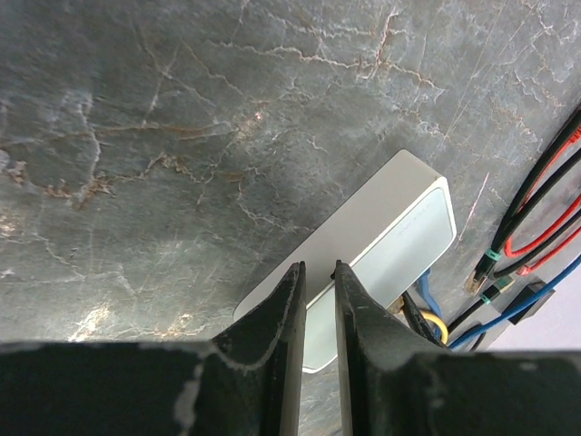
The point at (x=424, y=385) is less than 20 mm from camera, true?
no
The box located at (x=388, y=227) is less than 80 mm from camera, true?
no
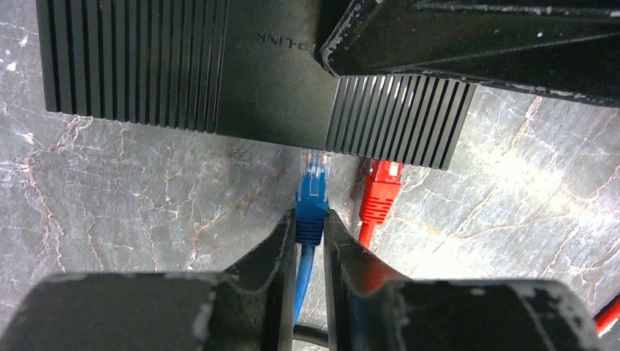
The black ribbed box located at (x=270, y=73) is less than 70 mm from camera, true?
no
The blue plug located at (x=313, y=183) is less than 300 mm from camera, true?
yes
